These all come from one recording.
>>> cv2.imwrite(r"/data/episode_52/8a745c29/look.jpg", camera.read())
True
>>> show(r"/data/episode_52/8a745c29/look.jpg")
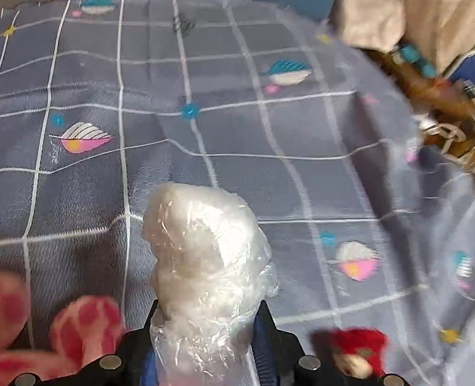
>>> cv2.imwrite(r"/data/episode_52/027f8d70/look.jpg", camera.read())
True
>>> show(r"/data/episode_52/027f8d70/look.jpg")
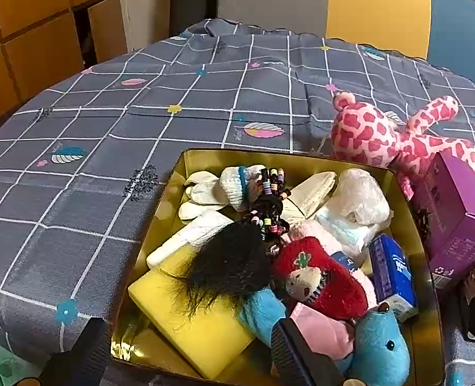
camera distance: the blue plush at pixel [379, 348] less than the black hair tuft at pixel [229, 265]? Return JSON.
{"value": true}
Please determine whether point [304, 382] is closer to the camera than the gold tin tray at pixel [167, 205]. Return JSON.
{"value": true}
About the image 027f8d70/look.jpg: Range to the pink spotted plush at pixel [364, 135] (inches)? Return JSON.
{"value_in": 15.1}
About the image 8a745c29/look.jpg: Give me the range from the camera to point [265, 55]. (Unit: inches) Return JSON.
{"value_in": 17.5}
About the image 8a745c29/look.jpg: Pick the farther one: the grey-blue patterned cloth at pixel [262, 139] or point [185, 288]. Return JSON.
{"value": "grey-blue patterned cloth at pixel [262, 139]"}
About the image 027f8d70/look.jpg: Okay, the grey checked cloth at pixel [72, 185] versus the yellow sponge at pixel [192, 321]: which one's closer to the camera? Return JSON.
{"value": "yellow sponge"}
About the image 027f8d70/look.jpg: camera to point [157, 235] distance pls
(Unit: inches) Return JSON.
{"value_in": 12.5}
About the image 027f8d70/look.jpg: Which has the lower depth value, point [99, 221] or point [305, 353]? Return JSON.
{"value": "point [305, 353]"}
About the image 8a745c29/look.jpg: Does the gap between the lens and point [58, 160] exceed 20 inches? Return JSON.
{"value": false}
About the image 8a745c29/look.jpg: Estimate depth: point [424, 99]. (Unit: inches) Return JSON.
{"value_in": 29.4}
